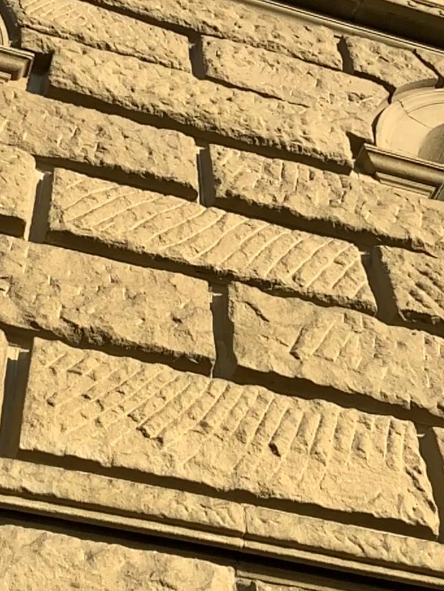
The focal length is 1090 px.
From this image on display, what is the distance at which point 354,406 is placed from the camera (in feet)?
11.6

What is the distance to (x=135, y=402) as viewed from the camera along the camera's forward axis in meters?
3.22

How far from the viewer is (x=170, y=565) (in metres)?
2.82

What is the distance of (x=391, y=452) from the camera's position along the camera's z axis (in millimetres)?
3432

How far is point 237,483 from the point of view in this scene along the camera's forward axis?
10.2 ft

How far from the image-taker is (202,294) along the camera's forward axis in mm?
3735

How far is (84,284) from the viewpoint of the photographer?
3.57 m

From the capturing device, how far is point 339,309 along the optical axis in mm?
3930

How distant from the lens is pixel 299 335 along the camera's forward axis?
147 inches
